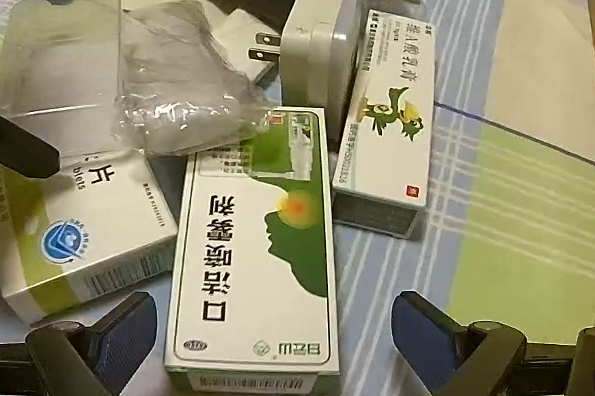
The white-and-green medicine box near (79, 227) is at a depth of 18 centimetres.
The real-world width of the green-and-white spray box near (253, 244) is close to 5 centimetres.
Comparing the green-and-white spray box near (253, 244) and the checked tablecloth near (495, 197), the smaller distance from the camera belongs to the green-and-white spray box.
